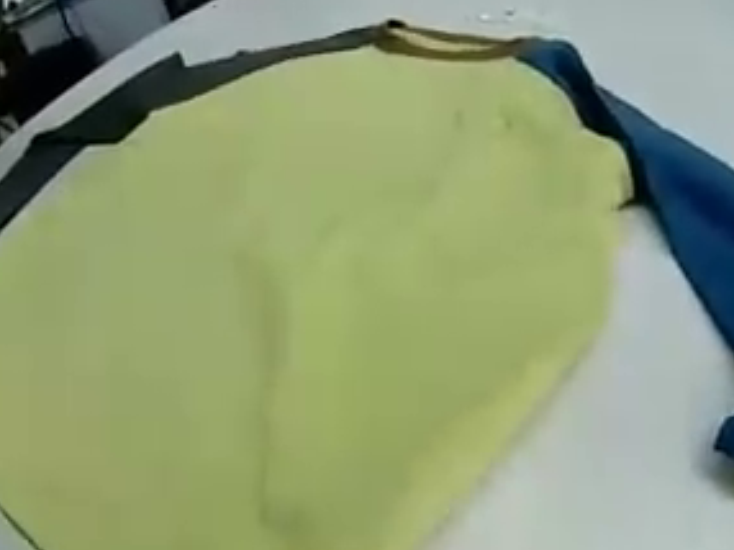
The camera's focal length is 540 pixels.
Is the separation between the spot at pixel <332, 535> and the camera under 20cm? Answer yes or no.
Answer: yes
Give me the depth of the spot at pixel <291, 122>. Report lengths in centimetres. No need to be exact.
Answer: ~33cm
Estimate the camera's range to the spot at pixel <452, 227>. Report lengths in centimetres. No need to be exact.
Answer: ~23cm
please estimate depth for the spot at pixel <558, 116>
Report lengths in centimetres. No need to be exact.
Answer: ~28cm
